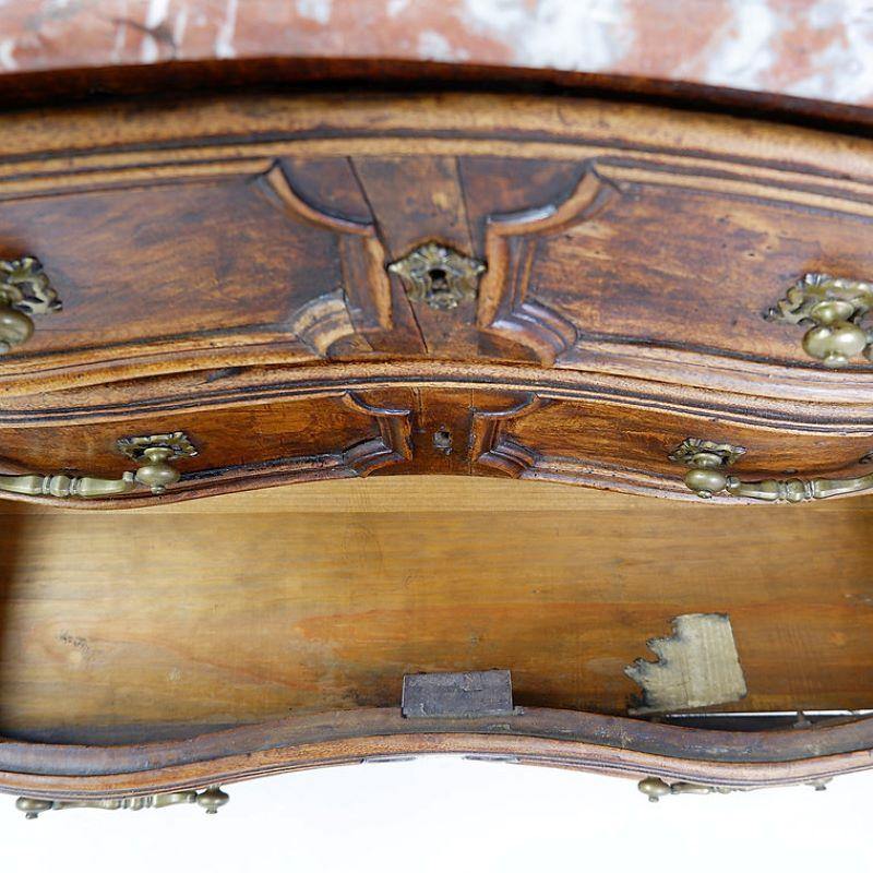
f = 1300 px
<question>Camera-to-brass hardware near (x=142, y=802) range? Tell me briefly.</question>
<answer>92.9 cm or so.</answer>
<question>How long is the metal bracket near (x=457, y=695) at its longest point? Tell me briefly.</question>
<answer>7.5 cm or so.</answer>
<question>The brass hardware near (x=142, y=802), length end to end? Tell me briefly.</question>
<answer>About 15.4 cm, I think.</answer>
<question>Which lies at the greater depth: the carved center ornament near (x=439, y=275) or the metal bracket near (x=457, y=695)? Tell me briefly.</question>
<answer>The farther one is the metal bracket.</answer>
